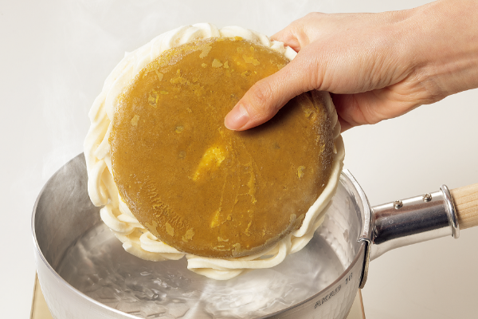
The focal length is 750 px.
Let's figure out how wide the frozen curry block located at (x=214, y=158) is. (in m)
about 0.129 meters
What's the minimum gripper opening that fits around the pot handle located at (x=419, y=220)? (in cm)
about 2.9 centimeters
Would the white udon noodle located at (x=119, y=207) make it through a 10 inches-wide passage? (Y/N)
Y
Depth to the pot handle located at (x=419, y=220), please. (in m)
about 0.484 meters
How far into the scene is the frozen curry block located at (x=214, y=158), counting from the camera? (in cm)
about 43.7 centimeters
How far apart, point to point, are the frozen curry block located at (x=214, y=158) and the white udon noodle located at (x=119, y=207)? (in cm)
about 7.9 centimeters
